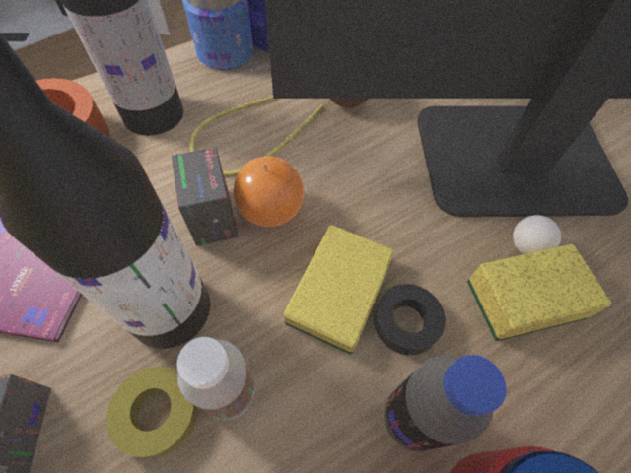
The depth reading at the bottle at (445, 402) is 228 mm.
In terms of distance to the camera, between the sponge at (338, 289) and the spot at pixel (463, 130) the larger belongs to the spot at pixel (463, 130).
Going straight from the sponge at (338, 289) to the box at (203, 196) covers 149 mm.
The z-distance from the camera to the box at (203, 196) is 363 mm.
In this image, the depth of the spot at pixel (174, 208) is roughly 442 mm.
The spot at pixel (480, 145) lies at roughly 488 mm from the camera.
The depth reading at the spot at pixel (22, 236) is 202 mm.
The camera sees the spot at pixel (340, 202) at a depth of 451 mm.
